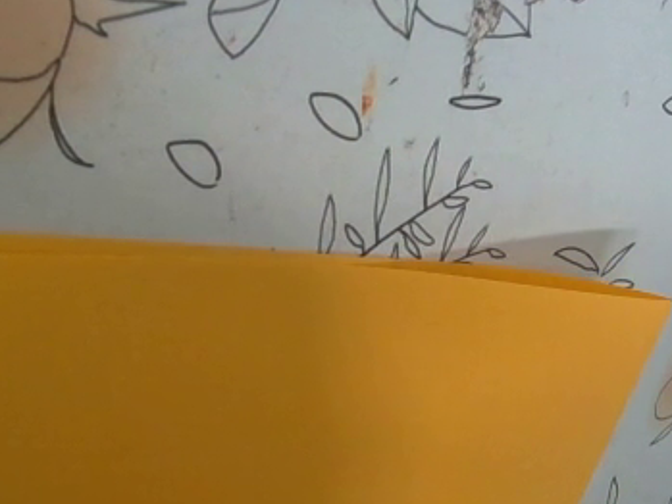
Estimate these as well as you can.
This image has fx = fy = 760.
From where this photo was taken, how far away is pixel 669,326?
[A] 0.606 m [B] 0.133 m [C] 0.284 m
B
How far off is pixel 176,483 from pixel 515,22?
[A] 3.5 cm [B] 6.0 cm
B
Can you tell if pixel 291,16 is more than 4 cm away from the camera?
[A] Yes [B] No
A
